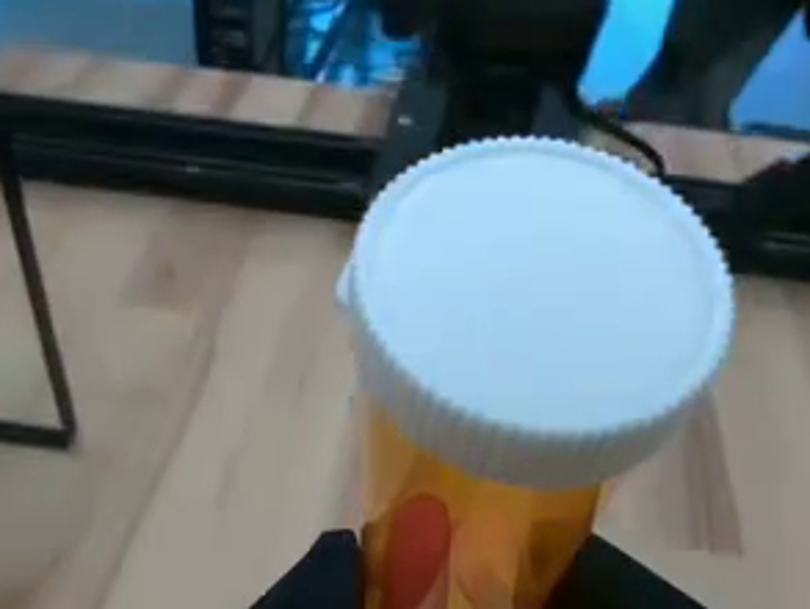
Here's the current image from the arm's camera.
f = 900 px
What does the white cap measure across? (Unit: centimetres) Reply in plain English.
It's about 2.5 centimeters across.

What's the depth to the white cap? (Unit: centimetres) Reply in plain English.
Around 5.9 centimeters.

